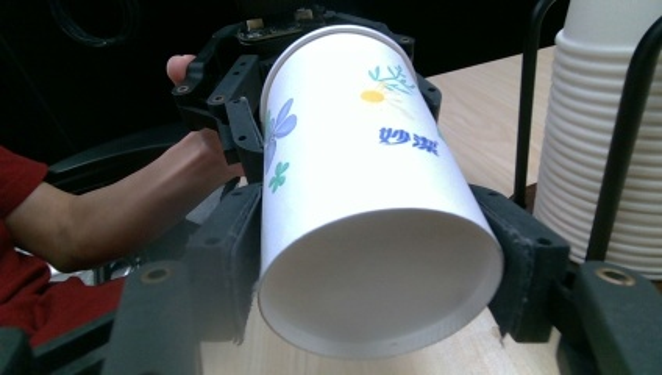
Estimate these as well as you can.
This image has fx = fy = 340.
est. distance point (353, 117) to point (136, 213) (centimetres): 26.9
distance from camera to point (578, 225) (centimetres): 15.3
point (219, 58) depth estimate (centimetres): 17.0
point (275, 352) depth (centimetres): 17.3
camera depth of point (136, 213) (centimetres): 28.8
farther of point (353, 117) and point (175, 191): point (175, 191)
point (219, 58) → point (175, 191) length (centimetres): 15.2
point (46, 121) depth (centimetres): 119.4
